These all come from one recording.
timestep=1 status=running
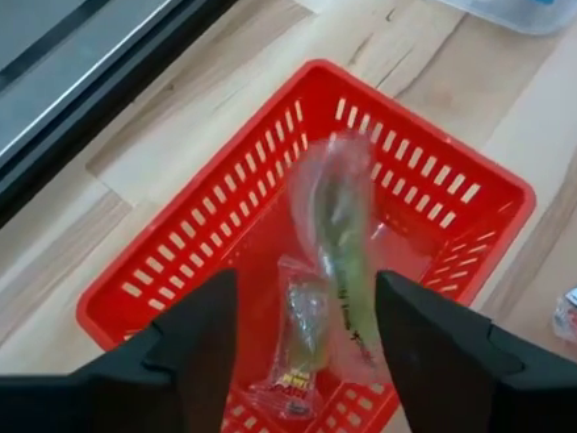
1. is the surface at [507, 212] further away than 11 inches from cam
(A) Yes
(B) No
(B)
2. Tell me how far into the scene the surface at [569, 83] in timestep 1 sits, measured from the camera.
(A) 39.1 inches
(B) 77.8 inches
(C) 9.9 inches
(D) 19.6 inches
(C)
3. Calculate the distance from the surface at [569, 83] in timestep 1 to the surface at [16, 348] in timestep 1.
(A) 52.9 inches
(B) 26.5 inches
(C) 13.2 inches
(C)
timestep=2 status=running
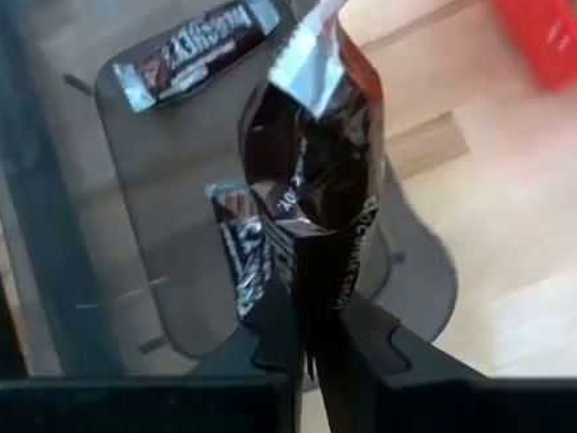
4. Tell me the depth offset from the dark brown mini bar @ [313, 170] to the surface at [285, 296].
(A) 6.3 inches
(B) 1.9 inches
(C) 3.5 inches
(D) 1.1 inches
(D)
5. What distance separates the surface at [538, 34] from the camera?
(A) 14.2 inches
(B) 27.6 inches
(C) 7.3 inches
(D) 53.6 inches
(C)
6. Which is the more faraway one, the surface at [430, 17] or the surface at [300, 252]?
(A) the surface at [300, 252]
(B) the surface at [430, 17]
(B)
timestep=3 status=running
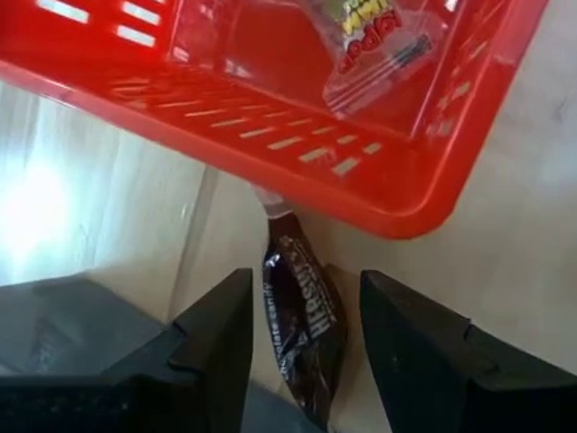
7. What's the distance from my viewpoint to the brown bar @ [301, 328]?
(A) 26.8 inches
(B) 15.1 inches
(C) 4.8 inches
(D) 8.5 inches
(C)
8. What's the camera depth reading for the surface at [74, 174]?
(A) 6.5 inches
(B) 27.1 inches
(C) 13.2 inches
(A)
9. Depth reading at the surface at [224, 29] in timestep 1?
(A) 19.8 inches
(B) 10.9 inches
(B)
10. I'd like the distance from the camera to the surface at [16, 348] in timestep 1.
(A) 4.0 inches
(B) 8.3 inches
(B)
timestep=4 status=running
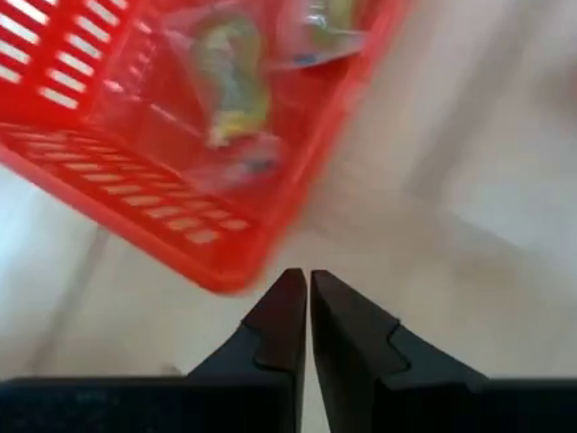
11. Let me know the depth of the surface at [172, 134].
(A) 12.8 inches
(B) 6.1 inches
(B)
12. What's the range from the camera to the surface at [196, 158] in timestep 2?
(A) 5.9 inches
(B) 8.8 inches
(B)
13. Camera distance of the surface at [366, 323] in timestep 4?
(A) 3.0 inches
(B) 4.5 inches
(A)
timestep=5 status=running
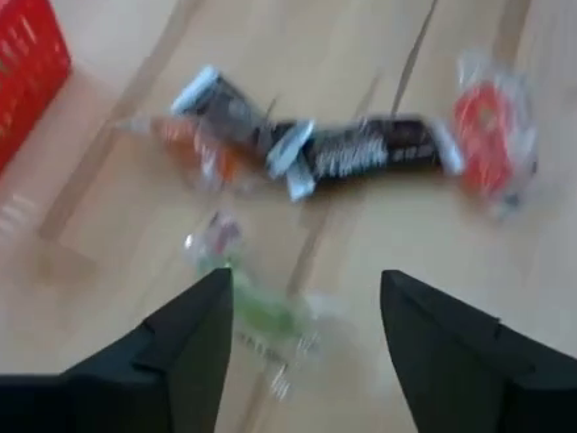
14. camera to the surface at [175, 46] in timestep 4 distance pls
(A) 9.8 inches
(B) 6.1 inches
(B)
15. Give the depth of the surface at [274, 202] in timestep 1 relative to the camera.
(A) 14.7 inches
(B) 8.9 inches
(B)
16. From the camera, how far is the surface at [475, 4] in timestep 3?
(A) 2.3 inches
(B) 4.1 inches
(B)
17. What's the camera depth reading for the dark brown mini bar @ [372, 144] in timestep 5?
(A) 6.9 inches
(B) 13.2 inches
(A)
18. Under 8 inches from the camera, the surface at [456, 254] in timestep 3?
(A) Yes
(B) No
(A)
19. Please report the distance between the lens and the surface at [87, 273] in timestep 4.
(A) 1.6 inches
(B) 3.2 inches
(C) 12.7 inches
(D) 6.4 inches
(D)
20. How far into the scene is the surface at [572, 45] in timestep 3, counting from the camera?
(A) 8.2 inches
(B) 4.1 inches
(B)
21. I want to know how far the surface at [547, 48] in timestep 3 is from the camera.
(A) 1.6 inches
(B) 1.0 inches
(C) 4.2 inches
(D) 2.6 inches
(C)
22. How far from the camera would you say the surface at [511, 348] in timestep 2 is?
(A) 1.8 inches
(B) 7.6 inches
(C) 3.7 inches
(B)
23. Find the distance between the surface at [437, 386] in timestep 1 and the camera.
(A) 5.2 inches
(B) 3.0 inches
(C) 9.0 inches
(B)
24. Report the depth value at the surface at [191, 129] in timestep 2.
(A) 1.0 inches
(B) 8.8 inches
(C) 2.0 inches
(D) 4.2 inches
(B)
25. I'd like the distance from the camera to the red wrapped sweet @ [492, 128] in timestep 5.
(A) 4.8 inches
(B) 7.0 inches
(B)
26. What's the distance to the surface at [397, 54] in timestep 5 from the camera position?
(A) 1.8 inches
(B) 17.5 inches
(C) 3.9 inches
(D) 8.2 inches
(D)
